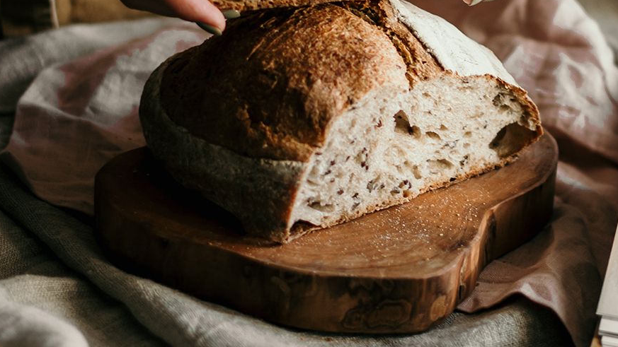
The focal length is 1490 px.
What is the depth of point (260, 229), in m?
0.78
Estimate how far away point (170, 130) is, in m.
0.82
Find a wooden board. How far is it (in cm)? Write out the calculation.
Position in the image: (329, 259)
Endpoints: (105, 246), (544, 225)
Size in the image = √((544 - 105)² + (246 - 225)²) = 440 px
Physical size ≈ 23.2 cm
Distance = focal length · physical size / size in the image = 1490 · 23.2 / 440 = 78.6 cm
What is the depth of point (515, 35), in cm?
108.1
